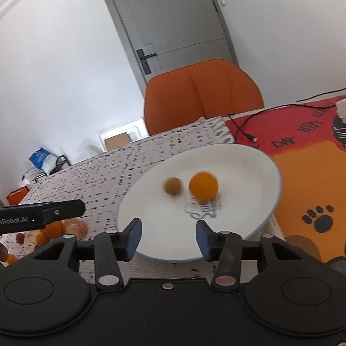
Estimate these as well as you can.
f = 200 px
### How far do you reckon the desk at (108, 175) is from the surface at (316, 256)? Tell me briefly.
About 41.0 centimeters, straight-line.

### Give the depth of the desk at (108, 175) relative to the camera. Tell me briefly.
Roughly 43.0 centimeters from the viewpoint.

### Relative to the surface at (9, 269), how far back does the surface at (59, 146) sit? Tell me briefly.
179.8 centimeters, approximately.

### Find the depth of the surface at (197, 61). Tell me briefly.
Maybe 148.2 centimeters.

